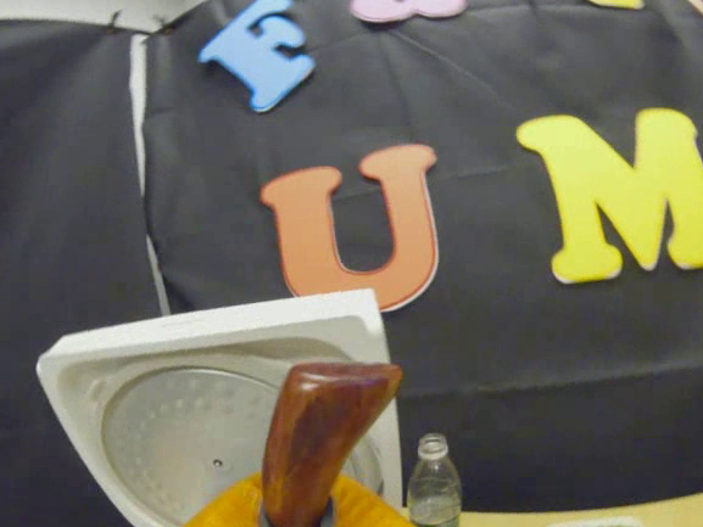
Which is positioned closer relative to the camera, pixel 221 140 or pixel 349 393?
pixel 349 393

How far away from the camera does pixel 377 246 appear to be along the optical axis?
675mm

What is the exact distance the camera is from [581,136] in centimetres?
56.6

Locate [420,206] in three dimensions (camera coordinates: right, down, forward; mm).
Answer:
(119, -111, 652)

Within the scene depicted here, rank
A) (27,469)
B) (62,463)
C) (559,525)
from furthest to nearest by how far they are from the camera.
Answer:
(62,463)
(27,469)
(559,525)

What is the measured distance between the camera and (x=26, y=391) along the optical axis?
56.7 centimetres

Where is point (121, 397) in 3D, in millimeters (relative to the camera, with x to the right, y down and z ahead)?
(-142, 92, 199)

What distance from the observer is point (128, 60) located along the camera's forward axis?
76.4 centimetres

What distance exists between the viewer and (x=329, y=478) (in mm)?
90

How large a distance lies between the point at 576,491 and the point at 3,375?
1.20 meters

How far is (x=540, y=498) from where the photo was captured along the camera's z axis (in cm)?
56.3

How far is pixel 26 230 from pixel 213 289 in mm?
490

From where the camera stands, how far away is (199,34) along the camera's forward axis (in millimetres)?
767

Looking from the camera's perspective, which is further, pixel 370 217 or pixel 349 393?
pixel 370 217

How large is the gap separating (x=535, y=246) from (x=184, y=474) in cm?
60.6

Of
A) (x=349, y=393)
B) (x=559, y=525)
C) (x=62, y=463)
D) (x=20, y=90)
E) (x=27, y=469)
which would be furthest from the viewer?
(x=20, y=90)

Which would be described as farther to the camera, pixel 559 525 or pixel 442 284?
pixel 442 284

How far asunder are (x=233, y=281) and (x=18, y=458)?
0.66 metres

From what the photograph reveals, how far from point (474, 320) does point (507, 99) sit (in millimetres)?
453

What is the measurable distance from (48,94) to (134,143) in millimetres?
402

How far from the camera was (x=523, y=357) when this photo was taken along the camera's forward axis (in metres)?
0.60

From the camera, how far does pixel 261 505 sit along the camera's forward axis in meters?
0.09

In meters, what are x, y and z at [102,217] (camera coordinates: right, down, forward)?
(-0.536, -0.136, 0.734)
